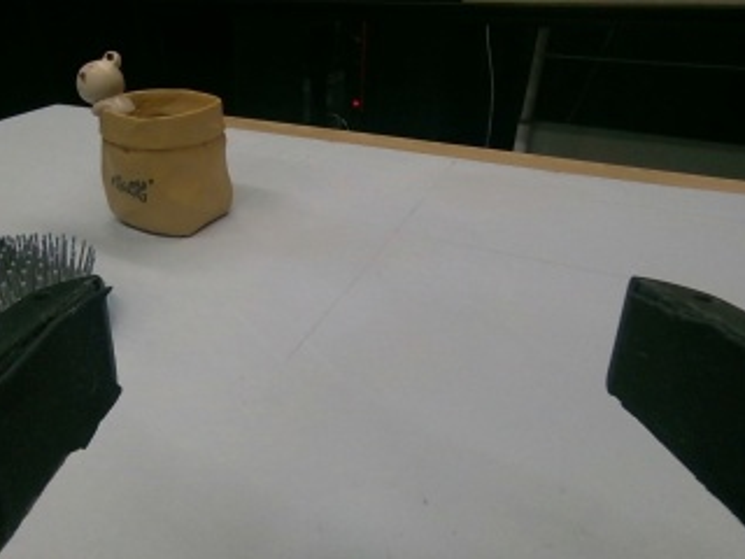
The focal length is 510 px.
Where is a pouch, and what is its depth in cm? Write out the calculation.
Pixel: (166, 164)
Opposite edges: (101, 170), (223, 156)
Size in pixels = √((223 - 101)² + (170 - 156)²) = 123 px
Real size ≈ 7.9 cm
Depth = focal length × real size / size in pixels = 510 × 7.9 / 123 = 32.8 cm
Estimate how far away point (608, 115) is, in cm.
159.4
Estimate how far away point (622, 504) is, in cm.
16.5
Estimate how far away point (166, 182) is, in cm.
30.5
